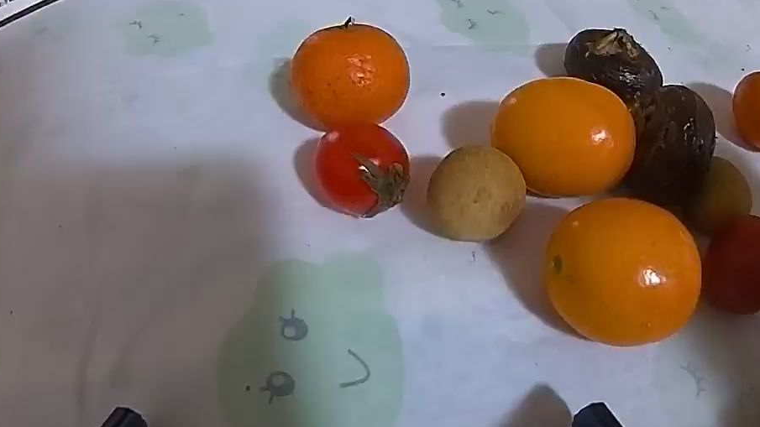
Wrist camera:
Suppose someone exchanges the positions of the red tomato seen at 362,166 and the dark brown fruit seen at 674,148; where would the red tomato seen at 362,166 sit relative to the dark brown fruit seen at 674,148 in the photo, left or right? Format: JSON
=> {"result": "right"}
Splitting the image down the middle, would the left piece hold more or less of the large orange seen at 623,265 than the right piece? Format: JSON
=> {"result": "less"}
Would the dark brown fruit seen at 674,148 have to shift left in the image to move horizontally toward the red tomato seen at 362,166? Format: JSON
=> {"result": "yes"}
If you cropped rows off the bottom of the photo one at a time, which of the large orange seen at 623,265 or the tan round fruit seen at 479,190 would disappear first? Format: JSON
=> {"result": "the large orange"}
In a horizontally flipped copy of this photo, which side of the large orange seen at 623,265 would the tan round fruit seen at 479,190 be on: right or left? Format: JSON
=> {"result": "right"}
